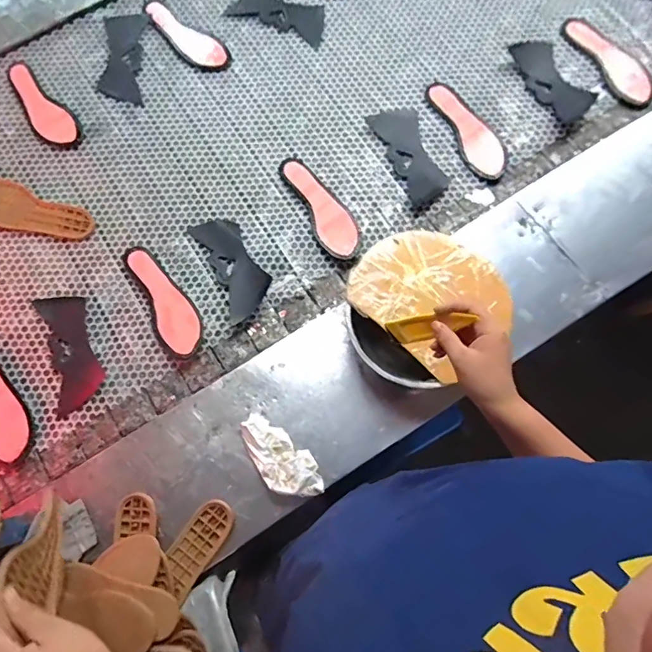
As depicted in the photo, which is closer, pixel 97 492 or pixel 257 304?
pixel 97 492

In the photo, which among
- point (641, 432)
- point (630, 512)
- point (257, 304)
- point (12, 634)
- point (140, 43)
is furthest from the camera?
point (641, 432)

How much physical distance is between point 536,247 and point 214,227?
564mm

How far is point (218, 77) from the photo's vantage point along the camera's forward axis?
94.2 centimetres

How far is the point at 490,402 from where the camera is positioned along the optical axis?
1.581 ft

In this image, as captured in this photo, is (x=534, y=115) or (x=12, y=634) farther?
(x=534, y=115)

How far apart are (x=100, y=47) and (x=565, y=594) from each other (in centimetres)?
116.2

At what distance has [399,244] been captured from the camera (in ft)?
2.38

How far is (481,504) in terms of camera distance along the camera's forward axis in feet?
0.99

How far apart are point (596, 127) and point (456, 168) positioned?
29.6 cm

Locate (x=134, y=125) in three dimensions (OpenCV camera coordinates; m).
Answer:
(-0.382, -0.393, 0.894)

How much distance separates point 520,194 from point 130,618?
902 millimetres

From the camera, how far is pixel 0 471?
66.7 centimetres

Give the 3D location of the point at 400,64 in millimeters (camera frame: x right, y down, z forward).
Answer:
(147, -528, 981)

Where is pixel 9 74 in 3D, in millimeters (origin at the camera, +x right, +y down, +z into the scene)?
(-643, -507, 899)

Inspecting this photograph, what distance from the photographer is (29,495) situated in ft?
2.17

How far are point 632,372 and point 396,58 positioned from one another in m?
1.28

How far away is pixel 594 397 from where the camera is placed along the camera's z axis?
1.69 m

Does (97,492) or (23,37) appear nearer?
(97,492)

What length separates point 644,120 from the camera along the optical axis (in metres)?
0.91

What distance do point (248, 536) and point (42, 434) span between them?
37.7 centimetres

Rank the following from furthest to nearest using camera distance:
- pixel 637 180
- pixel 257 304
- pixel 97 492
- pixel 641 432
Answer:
pixel 641 432 > pixel 637 180 > pixel 257 304 > pixel 97 492

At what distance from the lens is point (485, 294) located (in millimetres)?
711
